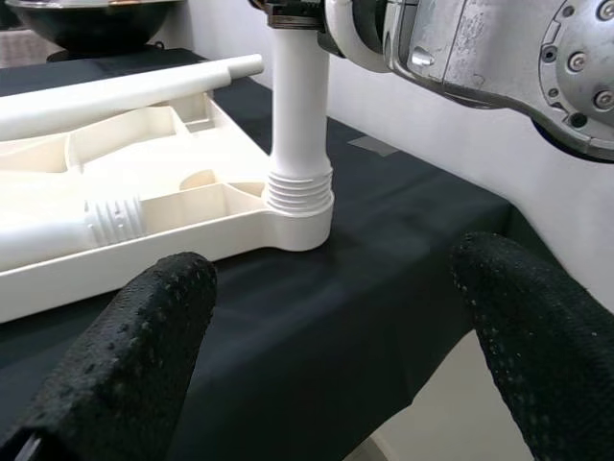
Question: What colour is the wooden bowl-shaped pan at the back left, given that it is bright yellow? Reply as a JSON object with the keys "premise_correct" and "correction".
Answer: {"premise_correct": false, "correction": "The bowl-shaped pan at the back left is dark, not bright yellow, and it looks like metal rather than wood."}

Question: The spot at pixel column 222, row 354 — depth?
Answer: 21.6 cm

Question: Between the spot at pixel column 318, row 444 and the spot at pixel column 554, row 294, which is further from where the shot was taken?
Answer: the spot at pixel column 318, row 444

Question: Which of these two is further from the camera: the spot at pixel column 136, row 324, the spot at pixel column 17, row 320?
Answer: the spot at pixel column 17, row 320

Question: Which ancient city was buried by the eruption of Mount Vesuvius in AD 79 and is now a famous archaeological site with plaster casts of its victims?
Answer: Pompeii

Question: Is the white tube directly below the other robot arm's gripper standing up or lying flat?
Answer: It is standing upright at the corner of the white plastic piece.

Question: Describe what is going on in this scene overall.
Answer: A robot workspace shows a white plastic frame with compartments, with tubular legs lying on it and one standing at its corner below a metallic robot arm. Two dark, textured gripper fingers reach in from the bottom of the view. A dark cloth covers the work surface, with a pale wall behind it and a pan at the back left.

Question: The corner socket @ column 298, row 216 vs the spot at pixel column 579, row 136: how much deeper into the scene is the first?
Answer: 12.9 cm

